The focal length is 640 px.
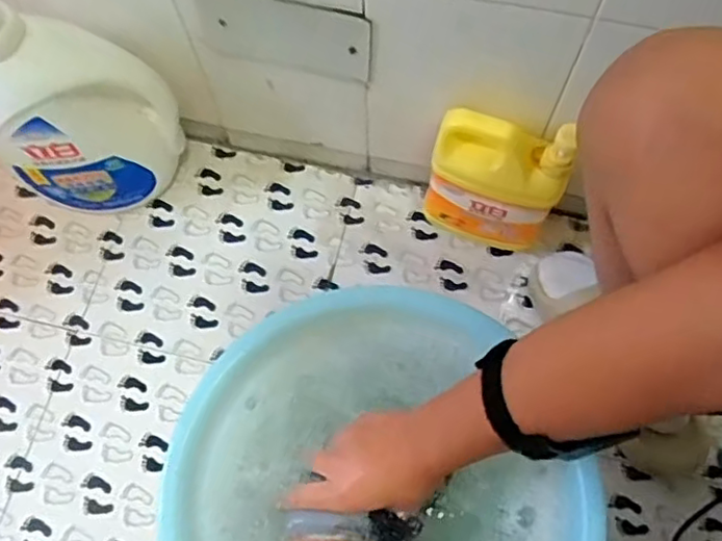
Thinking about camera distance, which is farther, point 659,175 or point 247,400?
point 247,400

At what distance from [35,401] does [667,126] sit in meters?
0.762

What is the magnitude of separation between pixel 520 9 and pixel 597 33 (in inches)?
2.82

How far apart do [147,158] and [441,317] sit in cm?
43.4

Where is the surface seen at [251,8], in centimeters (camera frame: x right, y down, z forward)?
(-10.8, -25.8, 63.2)

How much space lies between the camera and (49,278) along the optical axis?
84.3 cm

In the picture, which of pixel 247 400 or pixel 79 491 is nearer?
pixel 247 400

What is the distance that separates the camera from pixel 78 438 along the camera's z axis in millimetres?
774

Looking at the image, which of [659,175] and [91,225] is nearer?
[659,175]

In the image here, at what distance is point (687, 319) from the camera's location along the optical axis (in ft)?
1.017

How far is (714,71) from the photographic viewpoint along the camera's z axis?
318mm

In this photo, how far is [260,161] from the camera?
89.8 cm

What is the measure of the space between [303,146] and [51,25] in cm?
33.8

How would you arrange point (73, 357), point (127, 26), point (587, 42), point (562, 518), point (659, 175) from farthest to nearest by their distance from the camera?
point (73, 357) > point (127, 26) > point (587, 42) > point (562, 518) > point (659, 175)

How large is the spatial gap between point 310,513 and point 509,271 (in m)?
0.437

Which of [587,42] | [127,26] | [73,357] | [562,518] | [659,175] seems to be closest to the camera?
[659,175]

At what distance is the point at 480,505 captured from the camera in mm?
528

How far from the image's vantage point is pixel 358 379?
1.888 ft

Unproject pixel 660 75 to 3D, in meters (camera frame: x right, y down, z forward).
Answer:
(0.156, -0.102, 0.333)

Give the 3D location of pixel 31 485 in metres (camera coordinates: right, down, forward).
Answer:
(-0.389, 0.254, 0.757)

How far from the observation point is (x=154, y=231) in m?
0.866

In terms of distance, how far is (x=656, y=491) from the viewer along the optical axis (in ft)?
2.405

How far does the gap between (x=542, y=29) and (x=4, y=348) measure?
733 mm
